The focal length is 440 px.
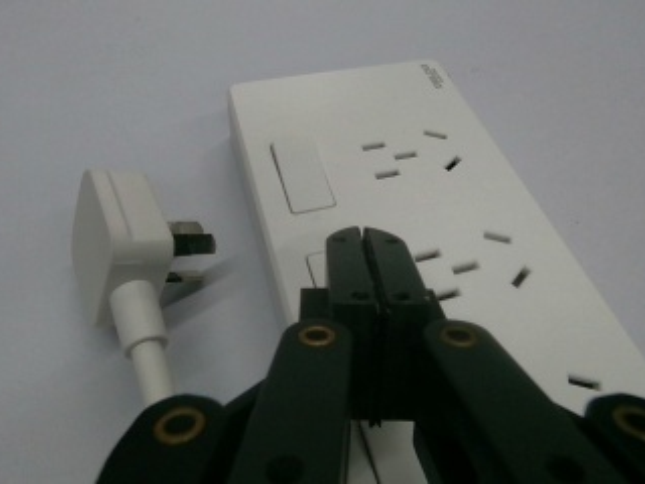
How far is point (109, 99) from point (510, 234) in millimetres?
168

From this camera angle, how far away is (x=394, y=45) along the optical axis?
22.0 centimetres

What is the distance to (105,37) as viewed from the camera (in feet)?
0.690

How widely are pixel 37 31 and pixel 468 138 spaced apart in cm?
20.9

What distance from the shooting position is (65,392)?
0.395 feet

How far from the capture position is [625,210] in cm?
17.1

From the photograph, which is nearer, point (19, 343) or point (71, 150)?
point (19, 343)

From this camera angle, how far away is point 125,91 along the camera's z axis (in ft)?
0.622

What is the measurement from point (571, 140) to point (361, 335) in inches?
6.45

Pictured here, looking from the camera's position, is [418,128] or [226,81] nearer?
[418,128]

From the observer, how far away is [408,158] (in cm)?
14.4

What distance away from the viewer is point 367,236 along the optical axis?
0.099 m

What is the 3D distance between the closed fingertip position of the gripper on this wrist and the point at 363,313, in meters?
0.036

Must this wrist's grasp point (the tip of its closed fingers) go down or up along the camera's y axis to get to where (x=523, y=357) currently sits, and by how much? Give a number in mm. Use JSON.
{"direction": "down", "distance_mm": 21}

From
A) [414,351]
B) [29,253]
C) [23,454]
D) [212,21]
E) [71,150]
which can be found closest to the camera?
[414,351]

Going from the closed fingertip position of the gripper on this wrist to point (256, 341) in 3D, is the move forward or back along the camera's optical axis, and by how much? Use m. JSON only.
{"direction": "forward", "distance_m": 0.019}

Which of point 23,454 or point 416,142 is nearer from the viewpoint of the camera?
point 23,454

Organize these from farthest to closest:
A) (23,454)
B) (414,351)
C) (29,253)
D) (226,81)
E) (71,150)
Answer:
(226,81)
(71,150)
(29,253)
(23,454)
(414,351)

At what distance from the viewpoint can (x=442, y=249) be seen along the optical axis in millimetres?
126

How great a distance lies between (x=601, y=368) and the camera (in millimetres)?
109

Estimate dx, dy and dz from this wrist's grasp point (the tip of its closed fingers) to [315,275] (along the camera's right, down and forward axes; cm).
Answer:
(-1.0, 0.1, 0.2)

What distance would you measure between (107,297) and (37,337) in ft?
0.123

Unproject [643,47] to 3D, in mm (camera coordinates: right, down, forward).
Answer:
(173, -105, 236)

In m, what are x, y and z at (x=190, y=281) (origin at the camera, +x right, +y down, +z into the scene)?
(-0.042, 0.012, 0.138)

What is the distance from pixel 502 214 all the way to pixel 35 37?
225mm

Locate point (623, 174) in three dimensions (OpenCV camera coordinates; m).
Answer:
(0.125, -0.028, 0.182)
